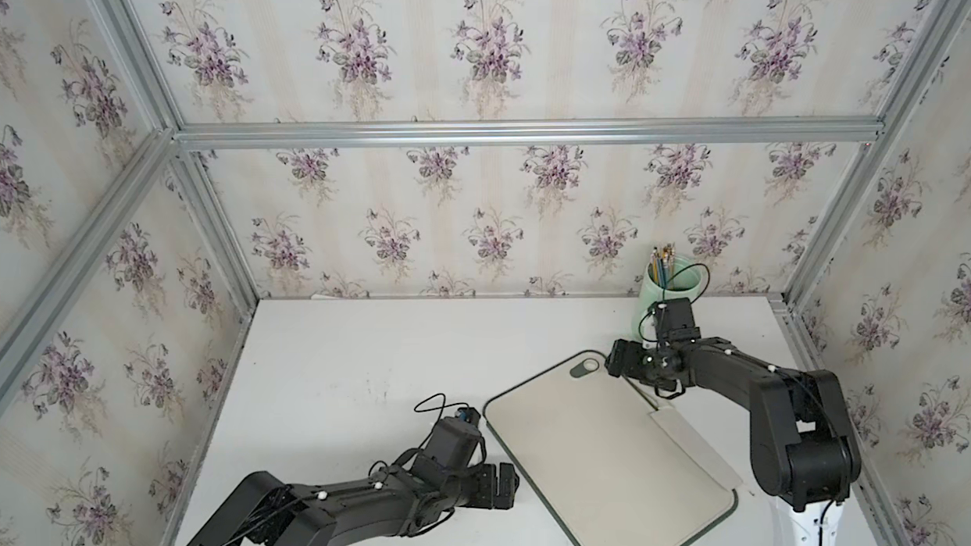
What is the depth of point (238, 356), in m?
1.131
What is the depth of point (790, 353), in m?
1.148
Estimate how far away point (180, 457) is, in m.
1.006
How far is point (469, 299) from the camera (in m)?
1.261
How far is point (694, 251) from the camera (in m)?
1.199
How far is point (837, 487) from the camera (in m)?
0.600
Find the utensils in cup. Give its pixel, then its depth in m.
(662, 260), 1.049 m
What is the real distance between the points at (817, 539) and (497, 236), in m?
0.791
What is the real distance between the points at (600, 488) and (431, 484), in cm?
33.2
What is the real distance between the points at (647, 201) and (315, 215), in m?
0.650
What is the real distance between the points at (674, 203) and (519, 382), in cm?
46.4
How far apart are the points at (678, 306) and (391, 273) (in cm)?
61.8
